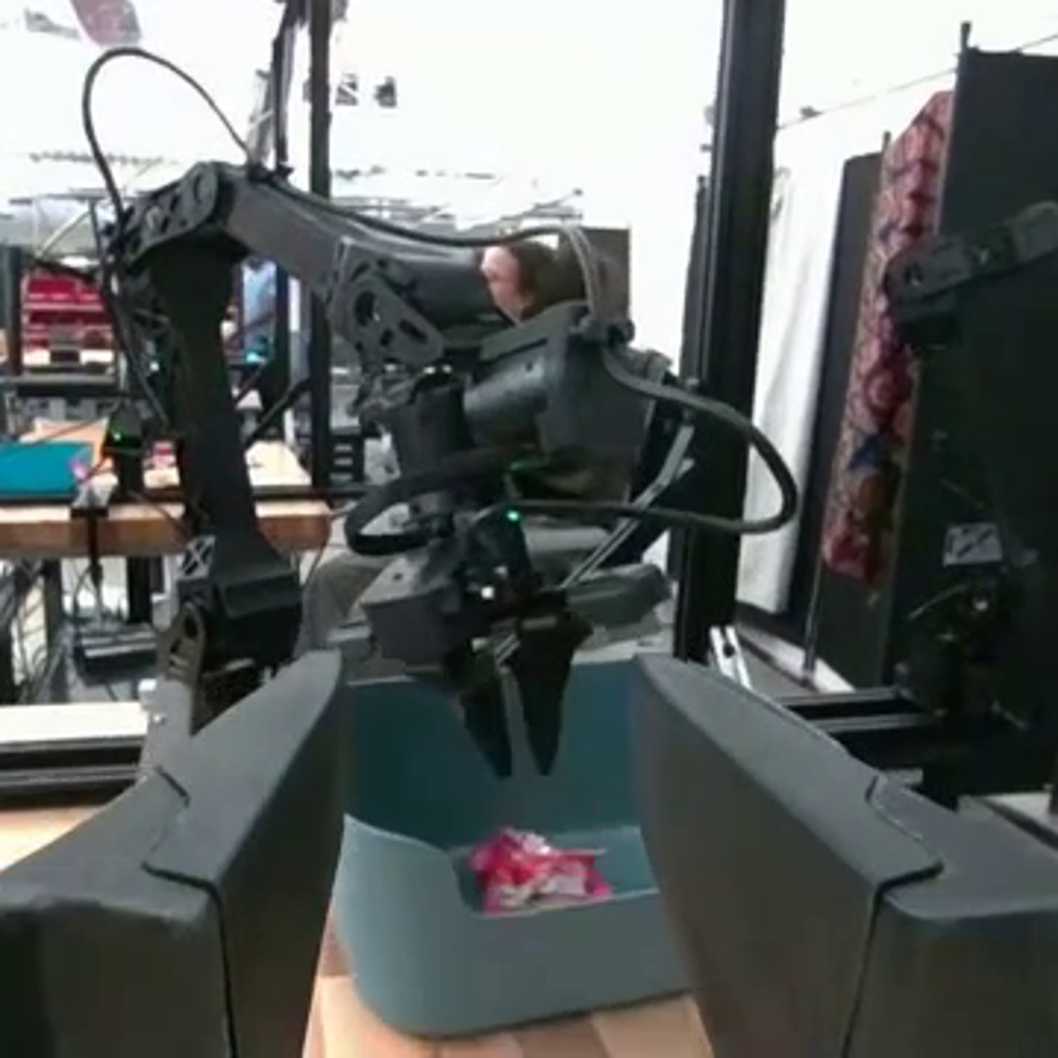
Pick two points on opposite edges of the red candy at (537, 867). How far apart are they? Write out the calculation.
Real span ≈ 7.4 cm
Edge pixels: (475, 874), (595, 861)
Span in pixels = sqrt((595 - 475)^2 + (874 - 861)^2) = 121 px
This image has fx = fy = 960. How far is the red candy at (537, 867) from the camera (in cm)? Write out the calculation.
Distance from the camera = focal length * real span / span in pixels = 960 * 7.4 / 121 = 58.7 cm
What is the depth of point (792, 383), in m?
3.323
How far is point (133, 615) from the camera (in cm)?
295.0
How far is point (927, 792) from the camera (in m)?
0.794
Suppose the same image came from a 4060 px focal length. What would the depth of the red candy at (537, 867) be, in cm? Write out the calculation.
Distance from the camera = focal length * real span / span in pixels = 4060 * 7.4 / 121 = 248.3 cm
